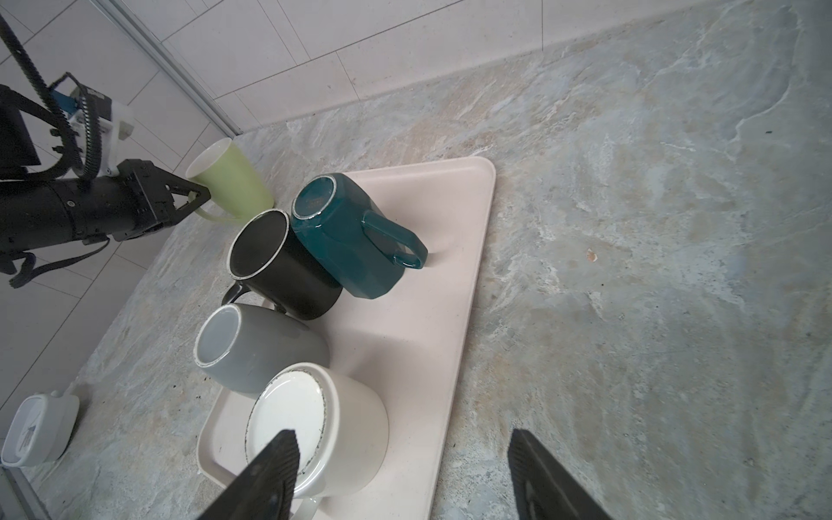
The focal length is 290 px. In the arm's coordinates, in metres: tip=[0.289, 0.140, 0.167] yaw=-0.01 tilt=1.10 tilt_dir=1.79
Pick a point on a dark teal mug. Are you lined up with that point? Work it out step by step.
Dark teal mug: at (359, 244)
Spot straight below the gripper: (490, 466)
Gap right in the image: about -0.080 m
Gap up in the image: about 0.160 m
Image right, in the arm's axes = (cos(yaw), sin(yaw)) = (cos(-0.01), sin(-0.01)) = (1.000, -0.010)
Image up, in the arm's axes = (-sin(yaw), cos(yaw)) = (0.010, 1.000)
Move = gap right * image right + gap up * image up = -0.080 * (1.000, -0.010) + 0.160 * (0.010, 1.000) = (-0.078, 0.161) m
New position = tip + move = (0.289, 0.140) + (-0.078, 0.161) = (0.211, 0.301) m
Distance to move = sqrt((-0.078)^2 + 0.161^2) = 0.179 m
Lined up (within 0.02 m)? 0.179 >= 0.02, so no
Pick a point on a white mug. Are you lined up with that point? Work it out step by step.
White mug: at (313, 401)
Spot straight below the gripper: (490, 466)
Gap right in the image: about -0.102 m
Gap up in the image: about 0.034 m
Image right, in the arm's axes = (cos(yaw), sin(yaw)) = (cos(-0.01), sin(-0.01)) = (1.000, -0.010)
Image up, in the arm's axes = (-sin(yaw), cos(yaw)) = (0.010, 1.000)
Move = gap right * image right + gap up * image up = -0.102 * (1.000, -0.010) + 0.034 * (0.010, 1.000) = (-0.102, 0.035) m
New position = tip + move = (0.289, 0.140) + (-0.102, 0.035) = (0.187, 0.175) m
Distance to move = sqrt((-0.102)^2 + 0.035^2) = 0.108 m
Lined up (within 0.02 m)? 0.108 >= 0.02, so no
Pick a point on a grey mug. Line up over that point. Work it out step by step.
Grey mug: at (249, 340)
Spot straight below the gripper: (490, 466)
Gap right in the image: about -0.169 m
Gap up in the image: about 0.082 m
Image right, in the arm's axes = (cos(yaw), sin(yaw)) = (cos(-0.01), sin(-0.01)) = (1.000, -0.010)
Image up, in the arm's axes = (-sin(yaw), cos(yaw)) = (0.010, 1.000)
Move = gap right * image right + gap up * image up = -0.169 * (1.000, -0.010) + 0.082 * (0.010, 1.000) = (-0.168, 0.084) m
New position = tip + move = (0.289, 0.140) + (-0.168, 0.084) = (0.121, 0.224) m
Distance to move = sqrt((-0.168)^2 + 0.084^2) = 0.188 m
Lined up before moving (within 0.02 m)? 0.188 >= 0.02, so no
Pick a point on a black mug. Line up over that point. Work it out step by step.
Black mug: at (273, 268)
Spot straight below the gripper: (490, 466)
Gap right in the image: about -0.163 m
Gap up in the image: about 0.148 m
Image right, in the arm's axes = (cos(yaw), sin(yaw)) = (cos(-0.01), sin(-0.01)) = (1.000, -0.010)
Image up, in the arm's axes = (-sin(yaw), cos(yaw)) = (0.010, 1.000)
Move = gap right * image right + gap up * image up = -0.163 * (1.000, -0.010) + 0.148 * (0.010, 1.000) = (-0.162, 0.150) m
New position = tip + move = (0.289, 0.140) + (-0.162, 0.150) = (0.127, 0.290) m
Distance to move = sqrt((-0.162)^2 + 0.150^2) = 0.221 m
Lined up before moving (within 0.02 m)? 0.221 >= 0.02, so no
